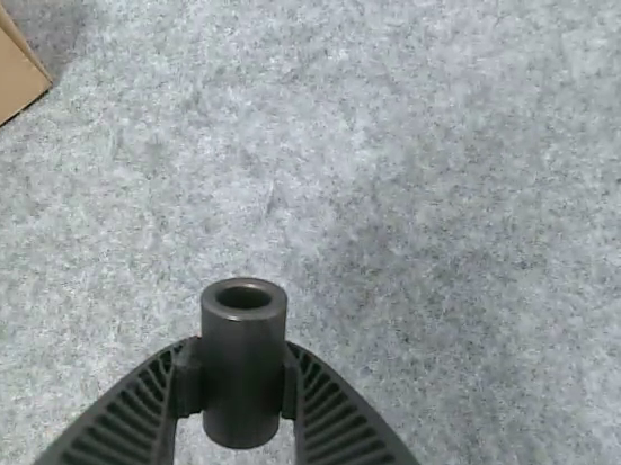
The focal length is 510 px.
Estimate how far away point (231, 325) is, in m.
0.110
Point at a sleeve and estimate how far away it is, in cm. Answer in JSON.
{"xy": [244, 389], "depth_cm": 11.6}
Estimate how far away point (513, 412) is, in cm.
19.6
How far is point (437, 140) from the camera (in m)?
0.231
